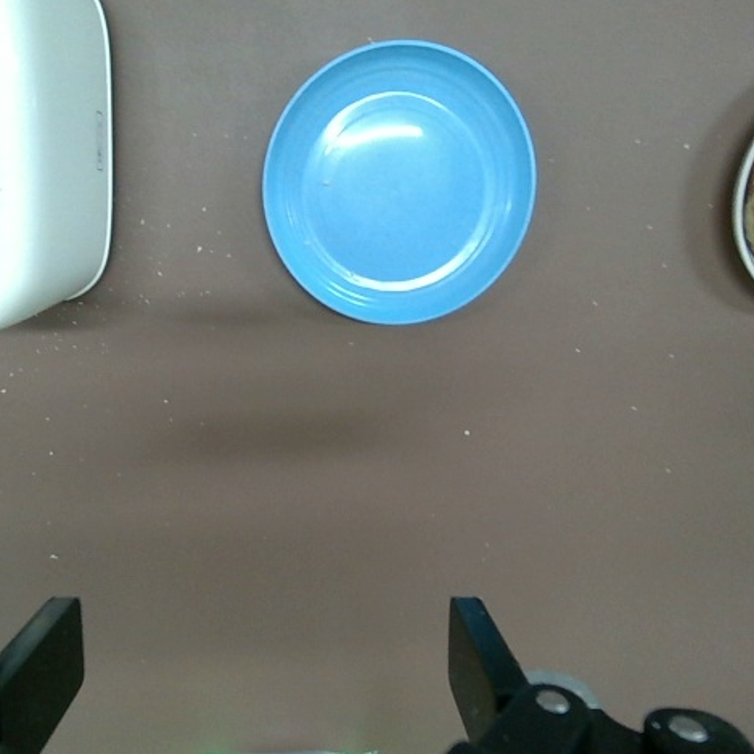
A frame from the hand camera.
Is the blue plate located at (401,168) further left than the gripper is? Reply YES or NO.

NO

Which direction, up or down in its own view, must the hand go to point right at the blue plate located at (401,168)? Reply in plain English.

Up from the camera's view.

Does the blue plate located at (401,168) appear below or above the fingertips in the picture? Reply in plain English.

The blue plate located at (401,168) appears above the fingertips in the picture.

